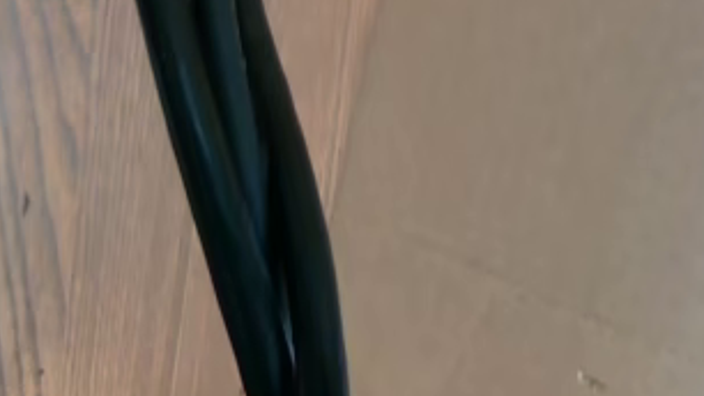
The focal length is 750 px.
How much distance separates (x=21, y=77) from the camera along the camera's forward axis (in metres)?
0.324

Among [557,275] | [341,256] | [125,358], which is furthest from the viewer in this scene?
[341,256]

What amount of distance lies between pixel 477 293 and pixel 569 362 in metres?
0.080

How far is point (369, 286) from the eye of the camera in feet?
1.957

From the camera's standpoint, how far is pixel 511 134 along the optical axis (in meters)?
0.521

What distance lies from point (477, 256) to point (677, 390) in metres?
0.159

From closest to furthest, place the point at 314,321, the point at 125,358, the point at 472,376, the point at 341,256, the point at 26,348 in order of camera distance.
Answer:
the point at 314,321 → the point at 26,348 → the point at 125,358 → the point at 472,376 → the point at 341,256

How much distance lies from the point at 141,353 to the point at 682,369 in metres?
0.348

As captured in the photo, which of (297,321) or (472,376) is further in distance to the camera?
(472,376)

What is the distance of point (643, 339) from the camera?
1.636 feet

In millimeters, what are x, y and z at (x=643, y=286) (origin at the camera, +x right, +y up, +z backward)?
(190, -58, -493)

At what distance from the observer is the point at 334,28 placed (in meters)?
0.516

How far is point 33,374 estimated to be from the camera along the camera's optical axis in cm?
38.4

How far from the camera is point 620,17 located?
1.561 ft

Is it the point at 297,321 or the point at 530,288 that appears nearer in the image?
the point at 297,321

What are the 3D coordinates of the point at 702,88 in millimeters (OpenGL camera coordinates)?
(209, 65, -459)

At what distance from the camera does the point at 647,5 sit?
0.467 meters

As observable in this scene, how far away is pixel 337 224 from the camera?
0.602 m

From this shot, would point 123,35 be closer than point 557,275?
Yes

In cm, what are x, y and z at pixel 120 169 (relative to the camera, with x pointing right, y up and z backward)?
(-12.2, 1.5, -39.1)

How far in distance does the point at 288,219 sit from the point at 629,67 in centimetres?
44.4

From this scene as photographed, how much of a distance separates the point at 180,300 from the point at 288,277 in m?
0.411
